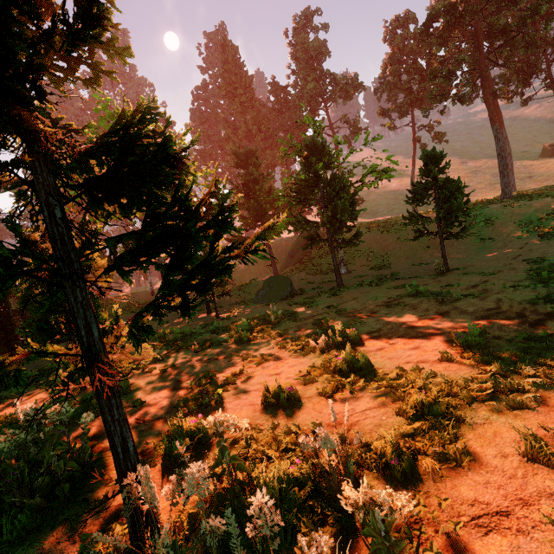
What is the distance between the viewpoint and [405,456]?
283cm

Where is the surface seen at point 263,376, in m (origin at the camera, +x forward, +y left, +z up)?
(6.15, 0.30, -2.20)

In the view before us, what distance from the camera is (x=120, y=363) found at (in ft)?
9.92

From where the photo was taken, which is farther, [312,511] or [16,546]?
[16,546]

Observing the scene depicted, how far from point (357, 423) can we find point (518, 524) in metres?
1.85

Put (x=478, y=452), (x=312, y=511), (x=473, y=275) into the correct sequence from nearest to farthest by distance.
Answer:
(x=312, y=511)
(x=478, y=452)
(x=473, y=275)

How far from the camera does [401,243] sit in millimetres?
23438

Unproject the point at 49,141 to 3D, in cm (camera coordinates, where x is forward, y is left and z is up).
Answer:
(269, 220, 131)

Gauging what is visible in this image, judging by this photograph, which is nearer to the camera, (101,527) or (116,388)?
(116,388)

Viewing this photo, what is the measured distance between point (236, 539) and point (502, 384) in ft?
13.0

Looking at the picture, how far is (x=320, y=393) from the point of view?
4754 mm

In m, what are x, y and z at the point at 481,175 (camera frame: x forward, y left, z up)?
(47.94, -35.43, 17.60)

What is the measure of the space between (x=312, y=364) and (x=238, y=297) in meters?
14.3

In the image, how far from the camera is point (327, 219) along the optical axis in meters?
14.8

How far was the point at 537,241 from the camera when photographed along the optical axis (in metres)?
15.2

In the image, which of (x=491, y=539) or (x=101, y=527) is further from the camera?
(x=101, y=527)

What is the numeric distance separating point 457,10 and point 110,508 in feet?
108

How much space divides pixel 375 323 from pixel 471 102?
116ft

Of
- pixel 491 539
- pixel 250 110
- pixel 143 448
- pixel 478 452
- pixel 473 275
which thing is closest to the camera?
pixel 491 539

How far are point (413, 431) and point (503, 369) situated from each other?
1945mm

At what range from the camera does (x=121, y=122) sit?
3.12m

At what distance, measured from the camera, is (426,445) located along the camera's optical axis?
313cm

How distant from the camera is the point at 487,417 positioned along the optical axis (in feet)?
10.9
